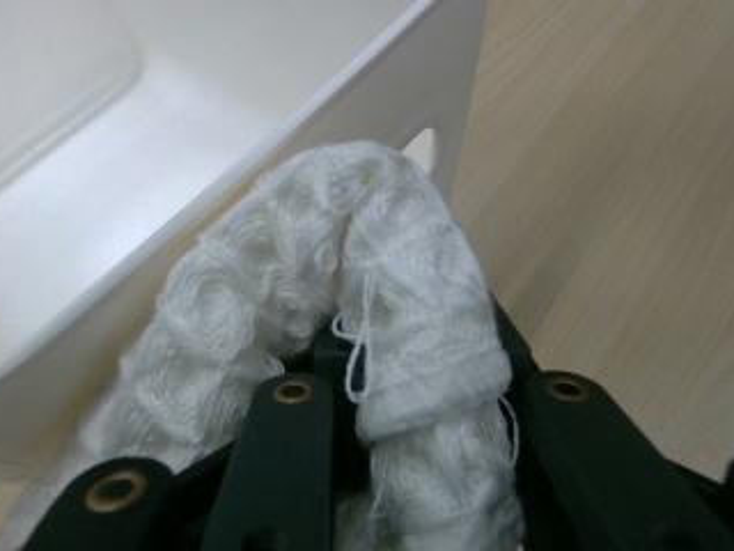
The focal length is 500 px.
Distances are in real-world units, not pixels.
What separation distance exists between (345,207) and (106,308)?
44 millimetres

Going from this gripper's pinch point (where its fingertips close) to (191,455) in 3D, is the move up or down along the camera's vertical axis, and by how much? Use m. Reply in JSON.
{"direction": "down", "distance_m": 0.022}

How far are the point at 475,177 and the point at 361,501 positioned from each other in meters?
0.214

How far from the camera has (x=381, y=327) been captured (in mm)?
77

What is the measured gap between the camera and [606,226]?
0.795ft

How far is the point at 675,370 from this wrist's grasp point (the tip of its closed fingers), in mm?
155

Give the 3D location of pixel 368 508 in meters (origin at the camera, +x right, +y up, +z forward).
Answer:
(0.000, -0.034, 0.073)

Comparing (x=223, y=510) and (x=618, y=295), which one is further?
(x=618, y=295)

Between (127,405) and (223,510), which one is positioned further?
(127,405)

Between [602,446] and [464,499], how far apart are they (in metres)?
0.019

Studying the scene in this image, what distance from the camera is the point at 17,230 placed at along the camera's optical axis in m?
0.260

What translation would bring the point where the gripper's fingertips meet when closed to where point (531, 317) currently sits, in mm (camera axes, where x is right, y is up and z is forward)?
(65, -11, 108)

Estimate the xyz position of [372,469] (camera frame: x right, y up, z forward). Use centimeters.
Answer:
(0.1, -2.8, 7.3)

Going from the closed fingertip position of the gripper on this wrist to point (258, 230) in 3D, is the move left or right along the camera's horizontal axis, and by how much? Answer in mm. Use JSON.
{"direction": "left", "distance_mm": 26}

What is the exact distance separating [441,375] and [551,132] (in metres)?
0.241

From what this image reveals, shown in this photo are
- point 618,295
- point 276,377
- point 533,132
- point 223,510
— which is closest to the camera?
point 223,510

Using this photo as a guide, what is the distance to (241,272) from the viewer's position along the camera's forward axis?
3.30 inches

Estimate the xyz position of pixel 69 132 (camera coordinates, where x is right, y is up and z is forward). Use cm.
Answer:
(-17.8, 8.6, 29.4)

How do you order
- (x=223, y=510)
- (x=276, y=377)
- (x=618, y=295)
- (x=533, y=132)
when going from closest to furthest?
(x=223, y=510) < (x=276, y=377) < (x=618, y=295) < (x=533, y=132)

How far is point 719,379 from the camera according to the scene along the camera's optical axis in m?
0.203

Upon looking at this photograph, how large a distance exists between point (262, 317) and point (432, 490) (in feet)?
0.128

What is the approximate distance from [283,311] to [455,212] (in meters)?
0.179

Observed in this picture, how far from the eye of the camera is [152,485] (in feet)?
0.194

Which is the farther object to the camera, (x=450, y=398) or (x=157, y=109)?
(x=157, y=109)

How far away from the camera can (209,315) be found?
8.3cm

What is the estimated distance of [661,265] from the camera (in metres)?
0.230

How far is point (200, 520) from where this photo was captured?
6.5 centimetres
